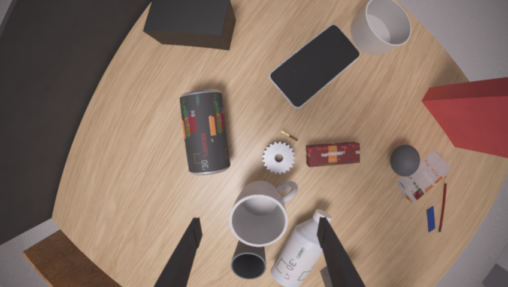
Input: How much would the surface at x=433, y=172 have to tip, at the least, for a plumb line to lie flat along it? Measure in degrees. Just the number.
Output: 46
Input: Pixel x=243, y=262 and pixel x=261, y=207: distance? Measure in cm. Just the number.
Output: 10.8
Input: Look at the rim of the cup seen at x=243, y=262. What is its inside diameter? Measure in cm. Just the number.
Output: 5.2
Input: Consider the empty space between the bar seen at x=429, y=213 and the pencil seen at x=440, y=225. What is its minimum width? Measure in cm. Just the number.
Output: 1.3
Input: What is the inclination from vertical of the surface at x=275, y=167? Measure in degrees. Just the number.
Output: 90
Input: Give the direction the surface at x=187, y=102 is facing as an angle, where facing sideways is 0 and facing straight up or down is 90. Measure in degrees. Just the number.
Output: 68
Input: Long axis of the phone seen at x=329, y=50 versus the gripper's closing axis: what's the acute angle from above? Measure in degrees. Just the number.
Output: 40
